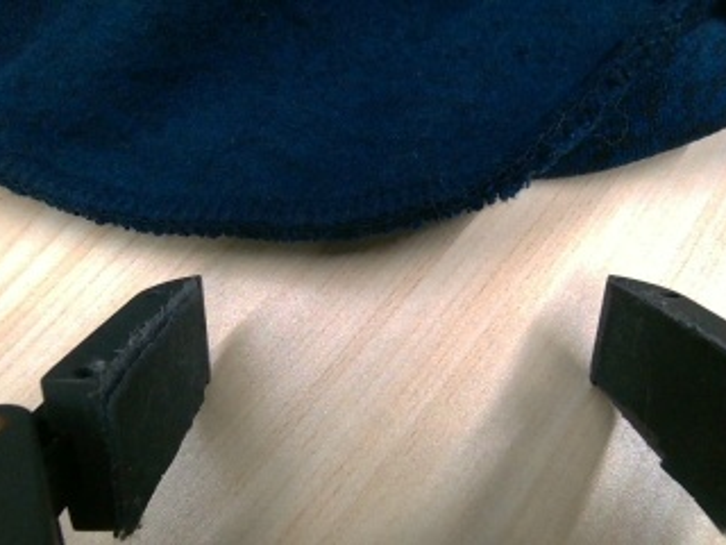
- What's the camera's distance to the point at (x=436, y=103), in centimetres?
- Around 11.1 cm.
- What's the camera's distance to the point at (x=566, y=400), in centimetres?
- Around 10.3 cm.
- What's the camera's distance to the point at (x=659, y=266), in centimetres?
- Around 11.3 cm.
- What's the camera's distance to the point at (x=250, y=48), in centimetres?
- Around 11.8 cm.
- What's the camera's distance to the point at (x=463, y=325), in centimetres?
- Around 10.9 cm.
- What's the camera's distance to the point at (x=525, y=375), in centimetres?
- Around 10.5 cm.
